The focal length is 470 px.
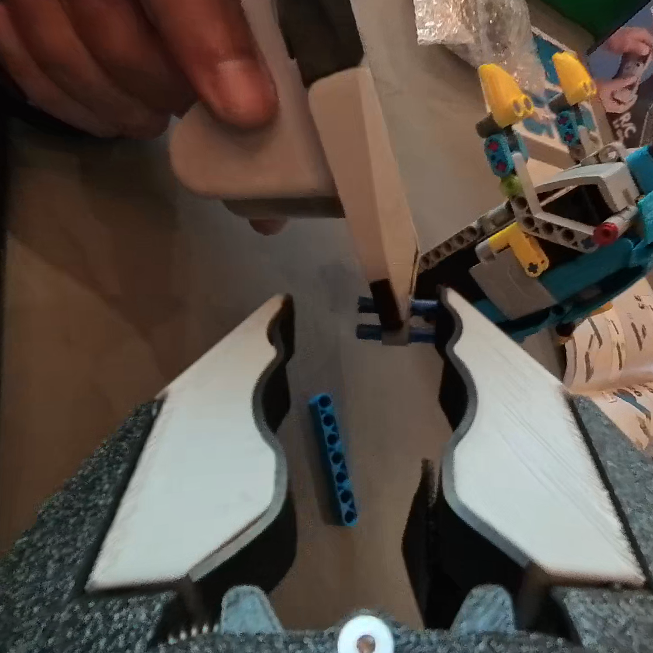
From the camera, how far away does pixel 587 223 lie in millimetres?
172

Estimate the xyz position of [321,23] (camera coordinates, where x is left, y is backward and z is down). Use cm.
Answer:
(0.0, -10.8, -6.7)

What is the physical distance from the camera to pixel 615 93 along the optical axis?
0.443m

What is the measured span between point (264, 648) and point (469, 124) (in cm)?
34.8

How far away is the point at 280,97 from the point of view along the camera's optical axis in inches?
4.91

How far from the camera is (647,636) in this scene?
0.051 m

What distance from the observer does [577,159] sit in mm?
214

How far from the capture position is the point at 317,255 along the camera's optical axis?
0.232m

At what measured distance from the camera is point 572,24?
18.70 inches

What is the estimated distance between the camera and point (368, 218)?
0.397ft

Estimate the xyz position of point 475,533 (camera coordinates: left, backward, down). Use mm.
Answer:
(-22, -65, 30)

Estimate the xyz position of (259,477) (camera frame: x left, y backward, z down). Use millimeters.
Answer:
(10, -77, 25)

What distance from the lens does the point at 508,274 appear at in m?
0.198
